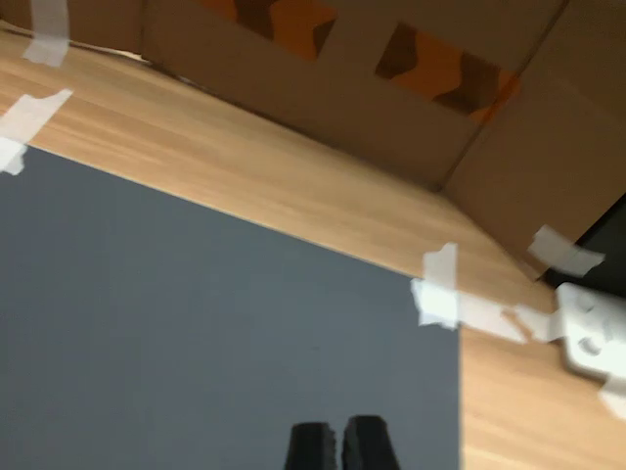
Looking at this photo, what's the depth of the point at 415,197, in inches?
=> Roughly 22.5 inches
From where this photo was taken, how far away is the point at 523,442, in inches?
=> Roughly 16.9 inches
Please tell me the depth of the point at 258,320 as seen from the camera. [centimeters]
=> Roughly 42.9 centimeters
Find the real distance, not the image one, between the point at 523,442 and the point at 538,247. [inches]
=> Roughly 7.0 inches
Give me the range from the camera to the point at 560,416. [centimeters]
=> Roughly 45.4 centimeters
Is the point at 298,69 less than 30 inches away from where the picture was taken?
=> Yes
